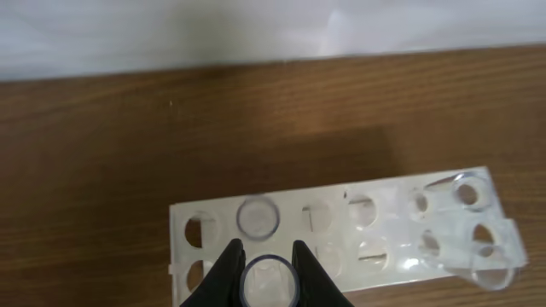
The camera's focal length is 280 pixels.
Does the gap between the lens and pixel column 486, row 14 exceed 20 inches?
nope
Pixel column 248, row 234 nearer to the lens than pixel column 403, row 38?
yep
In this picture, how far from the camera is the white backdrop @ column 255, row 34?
around 9.8 inches
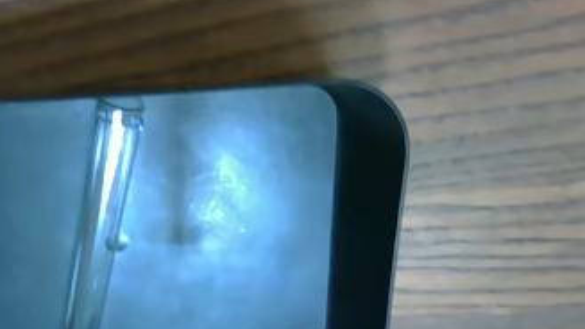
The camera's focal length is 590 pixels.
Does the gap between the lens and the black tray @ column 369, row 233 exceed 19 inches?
nope
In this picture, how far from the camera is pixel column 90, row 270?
around 8.3 inches
